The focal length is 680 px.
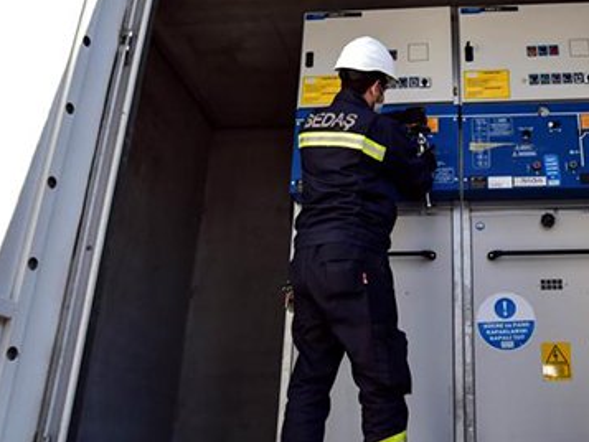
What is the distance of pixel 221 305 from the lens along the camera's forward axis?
537 cm

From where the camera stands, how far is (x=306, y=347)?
2.62 metres

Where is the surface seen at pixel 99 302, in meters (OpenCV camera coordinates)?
(-0.67, 0.28, 2.58)

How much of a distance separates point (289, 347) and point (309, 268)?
0.83 meters

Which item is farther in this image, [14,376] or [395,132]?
[395,132]

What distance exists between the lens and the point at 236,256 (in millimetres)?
5500

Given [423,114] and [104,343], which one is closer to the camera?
[423,114]

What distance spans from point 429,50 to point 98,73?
5.75ft

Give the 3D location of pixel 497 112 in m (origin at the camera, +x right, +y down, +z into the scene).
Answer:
(1.04, -0.56, 3.36)

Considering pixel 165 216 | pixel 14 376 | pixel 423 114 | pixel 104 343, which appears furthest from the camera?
pixel 165 216

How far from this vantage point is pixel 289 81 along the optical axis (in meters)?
5.17

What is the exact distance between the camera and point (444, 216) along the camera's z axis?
333cm

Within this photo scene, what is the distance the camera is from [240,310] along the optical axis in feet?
17.5

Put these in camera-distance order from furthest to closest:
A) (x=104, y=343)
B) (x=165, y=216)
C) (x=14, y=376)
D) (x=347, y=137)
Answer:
(x=165, y=216), (x=104, y=343), (x=347, y=137), (x=14, y=376)

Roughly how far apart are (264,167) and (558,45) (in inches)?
113

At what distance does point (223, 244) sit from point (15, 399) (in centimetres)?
329

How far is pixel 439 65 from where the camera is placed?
11.6 feet

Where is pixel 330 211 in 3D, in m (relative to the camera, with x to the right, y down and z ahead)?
(0.15, -0.04, 2.66)

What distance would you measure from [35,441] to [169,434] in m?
2.81

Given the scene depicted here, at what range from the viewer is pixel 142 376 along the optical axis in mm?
4643

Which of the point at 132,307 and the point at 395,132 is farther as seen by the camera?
the point at 132,307

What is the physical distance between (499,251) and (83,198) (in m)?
1.83

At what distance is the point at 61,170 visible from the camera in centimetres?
248
